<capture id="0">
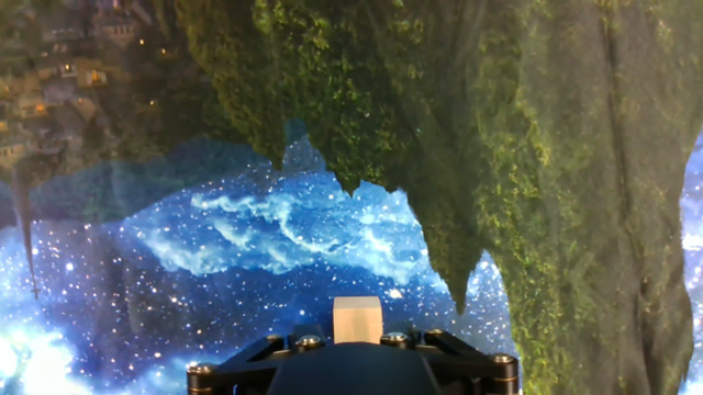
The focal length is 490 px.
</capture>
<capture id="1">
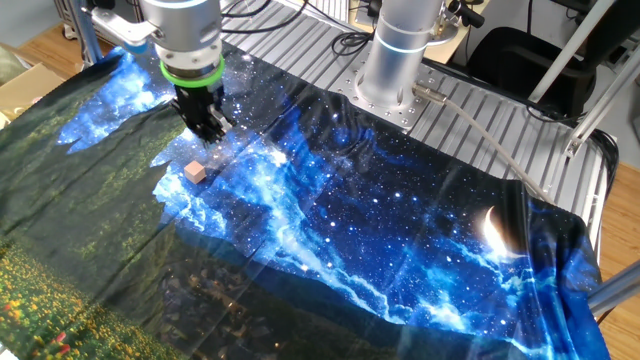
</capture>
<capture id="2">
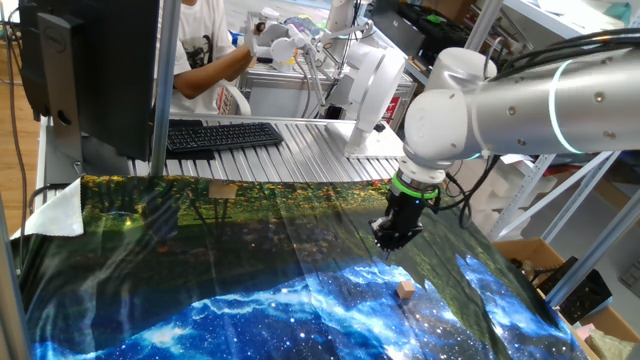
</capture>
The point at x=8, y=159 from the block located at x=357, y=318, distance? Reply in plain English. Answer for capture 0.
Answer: 24.6 centimeters
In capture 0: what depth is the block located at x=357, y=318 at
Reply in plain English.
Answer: Around 29.9 centimeters.
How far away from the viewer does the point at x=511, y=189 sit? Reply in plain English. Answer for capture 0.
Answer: Close to 32.7 centimeters.
